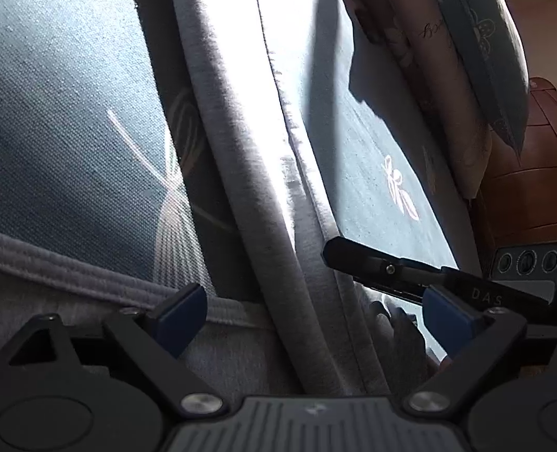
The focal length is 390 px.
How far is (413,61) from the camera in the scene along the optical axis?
861 mm

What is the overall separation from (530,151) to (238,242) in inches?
56.73

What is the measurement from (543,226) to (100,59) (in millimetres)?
1284

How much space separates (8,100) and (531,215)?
134.0 cm

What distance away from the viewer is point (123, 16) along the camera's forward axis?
0.543 ft

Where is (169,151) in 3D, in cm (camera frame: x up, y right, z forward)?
(3.5, -5.2, 17.7)

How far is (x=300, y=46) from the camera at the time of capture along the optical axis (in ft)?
1.178

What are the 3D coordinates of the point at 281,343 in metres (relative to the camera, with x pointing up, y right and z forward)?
(-0.063, 0.001, 0.202)

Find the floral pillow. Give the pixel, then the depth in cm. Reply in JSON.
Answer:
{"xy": [434, 29], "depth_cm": 76.7}

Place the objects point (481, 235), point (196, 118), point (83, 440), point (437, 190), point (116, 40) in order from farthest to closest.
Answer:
point (481, 235), point (437, 190), point (196, 118), point (116, 40), point (83, 440)

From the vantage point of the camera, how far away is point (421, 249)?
1.721ft

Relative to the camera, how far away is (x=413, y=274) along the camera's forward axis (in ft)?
0.640

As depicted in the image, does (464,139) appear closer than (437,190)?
No

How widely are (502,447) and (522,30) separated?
255.8cm

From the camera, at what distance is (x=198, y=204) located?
0.607ft

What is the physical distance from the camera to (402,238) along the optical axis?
0.467 metres

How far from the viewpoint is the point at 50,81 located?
0.416ft

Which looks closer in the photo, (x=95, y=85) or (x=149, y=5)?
(x=95, y=85)
